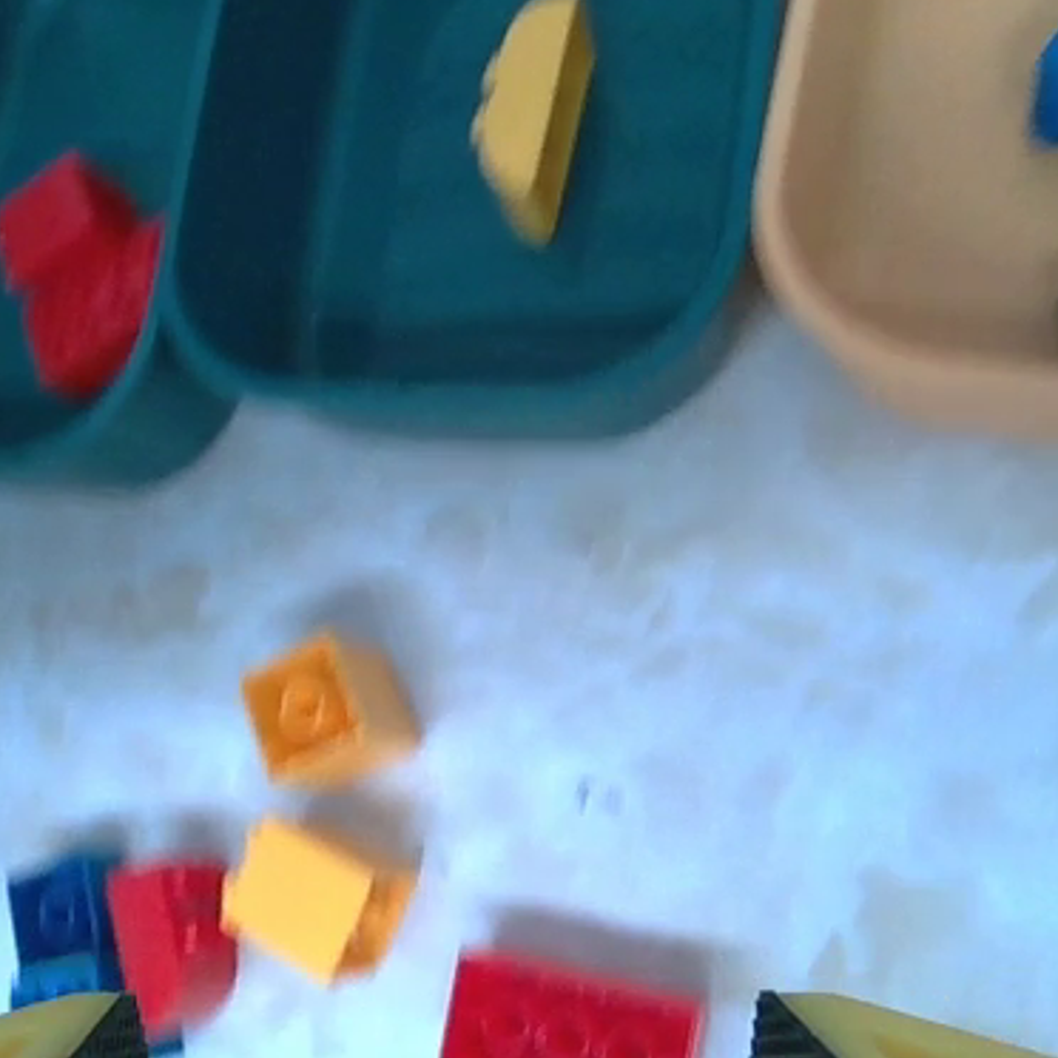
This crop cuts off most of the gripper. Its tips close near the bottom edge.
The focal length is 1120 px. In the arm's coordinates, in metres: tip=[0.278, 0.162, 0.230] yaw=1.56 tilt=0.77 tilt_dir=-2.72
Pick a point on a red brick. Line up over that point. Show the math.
Red brick: at (81, 271)
Where the gripper would land: (766, 941)
Offset right in the picture ~ -0.213 m
Offset up in the picture ~ 0.225 m
Picture right, in the arm's axes = (cos(yaw), sin(yaw)) = (cos(1.56), sin(1.56)) = (0.011, 1.000)
Picture up, in the arm's axes = (-sin(yaw), cos(yaw)) = (-1.000, 0.011)
Move = offset right * picture right + offset up * picture up = -0.213 * (0.011, 1.000) + 0.225 * (-1.000, 0.011) = (-0.227, -0.211) m
New position = tip + move = (0.278, 0.162) + (-0.227, -0.211) = (0.051, -0.049) m
Length of the move = sqrt((-0.227)**2 + (-0.211)**2) = 0.310 m
Lined up already (within 0.02 m)? 0.310 >= 0.02, so no
